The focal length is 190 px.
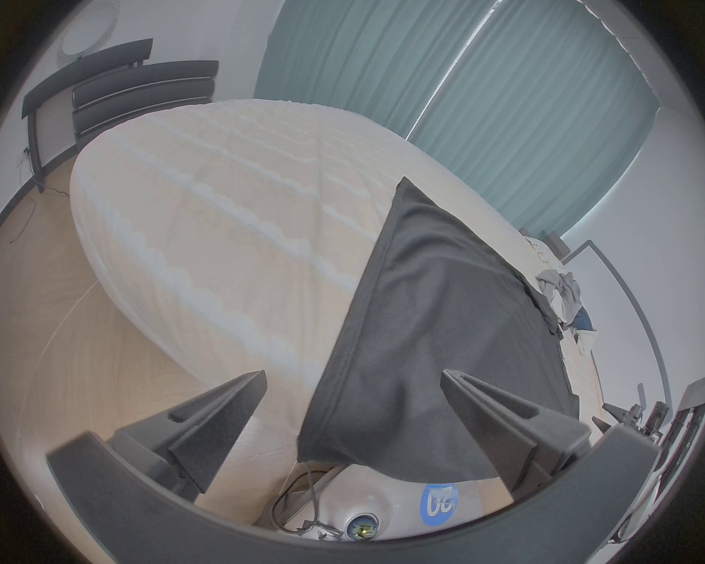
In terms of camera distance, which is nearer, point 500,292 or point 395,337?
point 395,337

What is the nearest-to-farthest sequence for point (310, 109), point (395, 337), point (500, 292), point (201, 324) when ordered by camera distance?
1. point (201, 324)
2. point (395, 337)
3. point (500, 292)
4. point (310, 109)

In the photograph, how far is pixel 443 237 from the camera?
27.5 cm

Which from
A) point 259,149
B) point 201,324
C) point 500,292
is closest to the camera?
point 201,324

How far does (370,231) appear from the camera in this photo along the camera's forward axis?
8.20 inches

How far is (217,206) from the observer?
138 mm

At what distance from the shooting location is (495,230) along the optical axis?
21.81 inches

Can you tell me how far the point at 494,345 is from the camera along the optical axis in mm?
191

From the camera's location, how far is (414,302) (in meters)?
0.170

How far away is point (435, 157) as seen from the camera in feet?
4.300

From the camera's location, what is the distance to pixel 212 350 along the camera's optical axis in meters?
0.099

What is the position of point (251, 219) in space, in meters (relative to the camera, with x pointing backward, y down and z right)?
(-0.146, -0.054, -0.085)

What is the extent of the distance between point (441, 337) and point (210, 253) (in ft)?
0.655

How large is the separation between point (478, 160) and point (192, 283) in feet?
5.995

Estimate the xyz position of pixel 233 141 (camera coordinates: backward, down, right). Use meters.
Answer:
(-0.207, -0.203, -0.169)

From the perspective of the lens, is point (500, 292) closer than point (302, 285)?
No

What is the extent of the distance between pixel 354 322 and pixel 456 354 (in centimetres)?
10.3

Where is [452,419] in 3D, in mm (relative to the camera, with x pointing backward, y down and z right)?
(-124, 111, 82)

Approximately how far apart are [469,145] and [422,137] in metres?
0.378

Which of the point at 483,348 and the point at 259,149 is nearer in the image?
the point at 483,348

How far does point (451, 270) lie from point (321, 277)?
0.173 meters

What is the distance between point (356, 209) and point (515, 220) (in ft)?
6.329

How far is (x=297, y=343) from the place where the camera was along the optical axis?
0.375 feet
